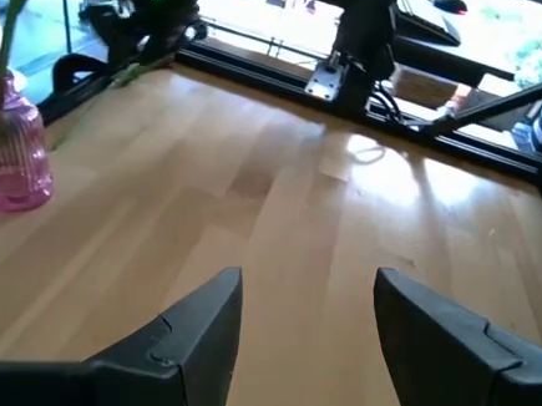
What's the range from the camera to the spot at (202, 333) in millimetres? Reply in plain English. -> About 67 mm from the camera.
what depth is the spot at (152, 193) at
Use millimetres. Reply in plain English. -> Estimated at 452 mm.
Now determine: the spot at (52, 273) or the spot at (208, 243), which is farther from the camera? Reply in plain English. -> The spot at (208, 243) is further.
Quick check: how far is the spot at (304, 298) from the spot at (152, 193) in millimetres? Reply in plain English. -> It comes to 204 mm.
